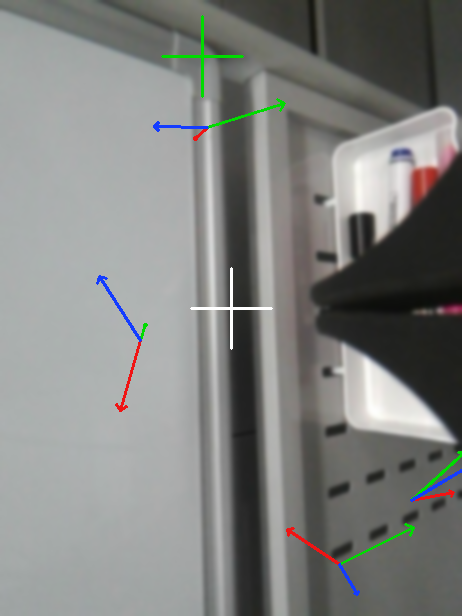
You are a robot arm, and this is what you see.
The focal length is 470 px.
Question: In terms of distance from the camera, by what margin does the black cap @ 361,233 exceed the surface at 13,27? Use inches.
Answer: 5.0

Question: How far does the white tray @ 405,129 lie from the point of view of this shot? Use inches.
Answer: 12.0

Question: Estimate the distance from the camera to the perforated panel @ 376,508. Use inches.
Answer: 13.6

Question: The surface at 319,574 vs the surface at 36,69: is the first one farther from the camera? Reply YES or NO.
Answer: YES.

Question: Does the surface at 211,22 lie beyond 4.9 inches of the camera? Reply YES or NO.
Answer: YES.

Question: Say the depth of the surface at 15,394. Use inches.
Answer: 7.7

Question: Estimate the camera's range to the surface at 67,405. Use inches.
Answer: 8.2

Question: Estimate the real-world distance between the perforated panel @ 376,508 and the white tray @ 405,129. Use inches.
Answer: 10.4

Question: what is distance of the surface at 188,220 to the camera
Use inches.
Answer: 10.0

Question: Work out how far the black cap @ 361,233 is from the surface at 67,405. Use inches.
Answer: 9.0

